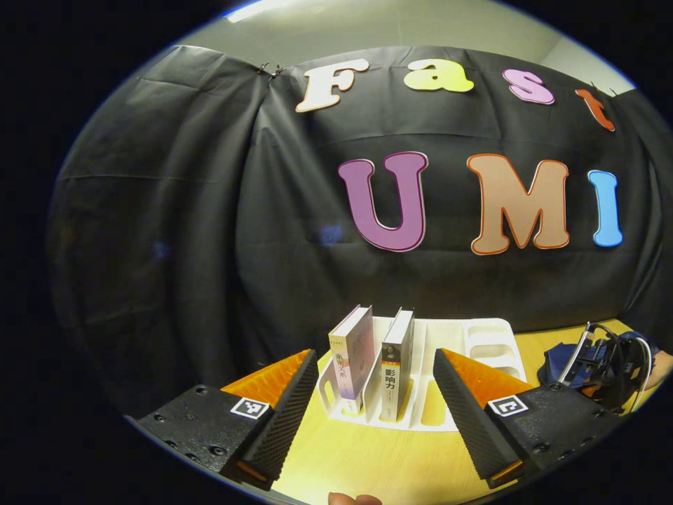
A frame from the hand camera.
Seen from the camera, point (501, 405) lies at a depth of 50 millimeters.
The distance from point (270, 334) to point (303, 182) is 592 millimeters.
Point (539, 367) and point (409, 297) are 479 millimeters apart.
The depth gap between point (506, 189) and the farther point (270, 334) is 268 millimeters.
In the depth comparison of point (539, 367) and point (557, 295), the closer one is point (539, 367).
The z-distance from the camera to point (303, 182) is 698 millimeters.
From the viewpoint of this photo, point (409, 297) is 667 millimeters away.
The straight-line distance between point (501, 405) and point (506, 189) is 616 millimeters.
